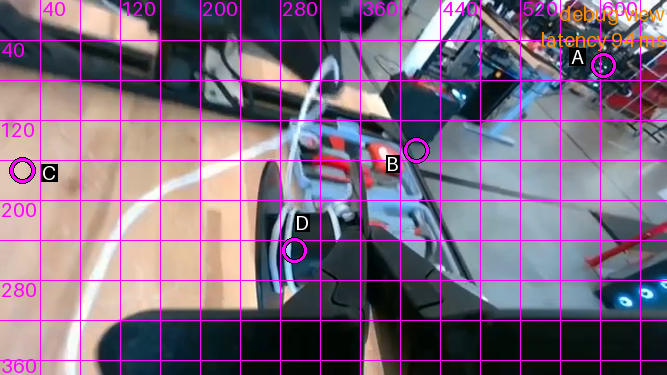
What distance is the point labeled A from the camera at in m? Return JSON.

{"value_m": 3.01}

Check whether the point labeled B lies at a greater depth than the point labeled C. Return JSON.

{"value": true}

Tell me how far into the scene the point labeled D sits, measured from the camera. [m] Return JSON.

{"value_m": 0.12}

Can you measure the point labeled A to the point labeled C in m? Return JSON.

{"value_m": 3.99}

